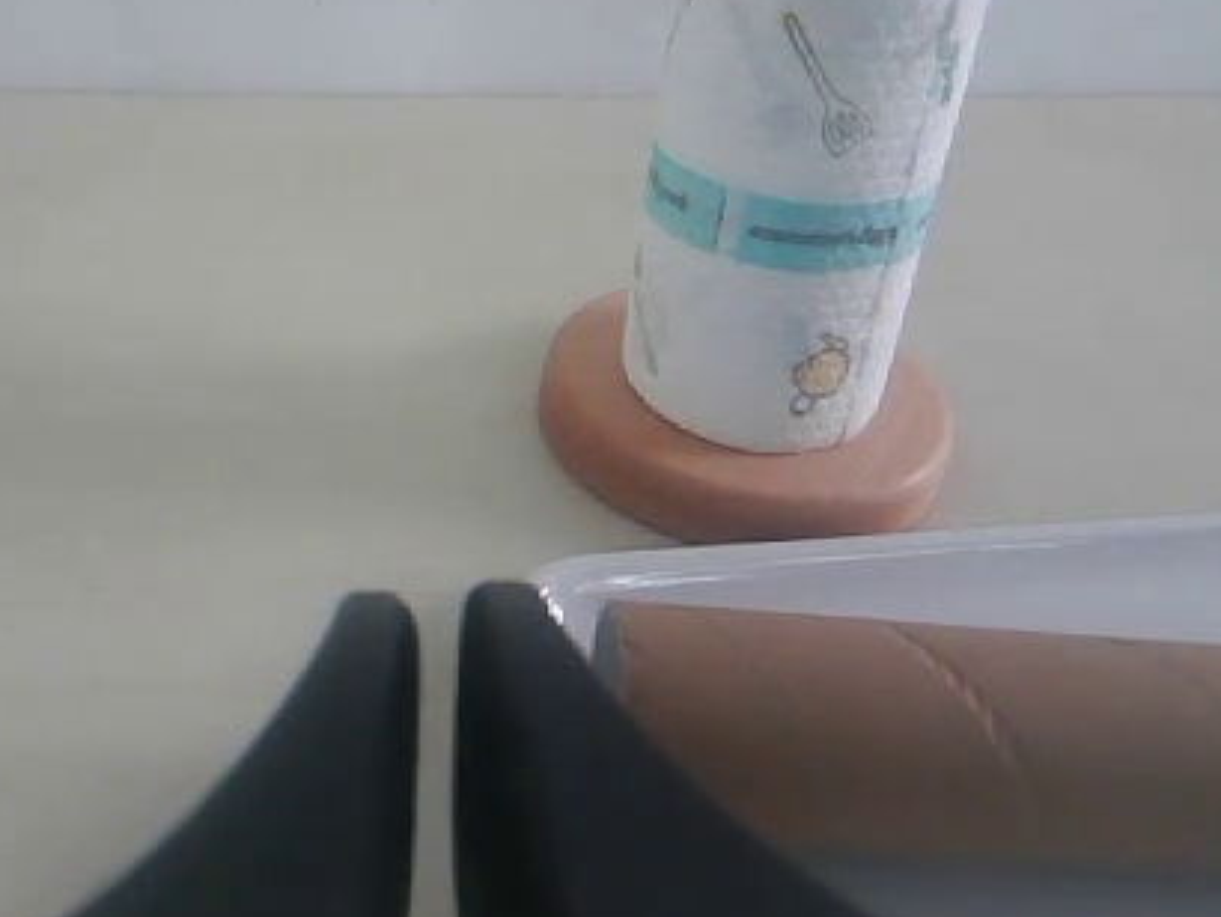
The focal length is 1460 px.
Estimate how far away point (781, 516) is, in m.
0.433
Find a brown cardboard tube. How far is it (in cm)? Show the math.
Position in the image: (850, 733)
Opposite edges: (989, 861), (1005, 632)
Apparent size = sqrt((1005 - 989)^2 + (861 - 632)^2) = 230 px
Physical size ≈ 4.9 cm
Depth = focal length * physical size / apparent size = 1460 * 4.9 / 230 = 31.1 cm
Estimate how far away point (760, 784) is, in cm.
30.6
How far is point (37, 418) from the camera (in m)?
0.463
